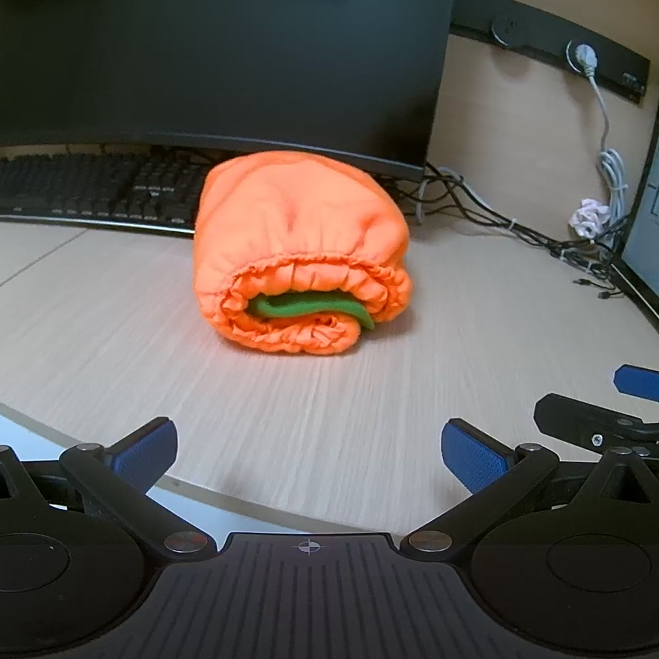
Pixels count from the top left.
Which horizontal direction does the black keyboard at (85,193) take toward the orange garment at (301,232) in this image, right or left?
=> Right.
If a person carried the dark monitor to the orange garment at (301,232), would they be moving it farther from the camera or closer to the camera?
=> Closer.
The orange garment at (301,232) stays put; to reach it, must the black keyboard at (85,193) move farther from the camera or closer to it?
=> Closer.
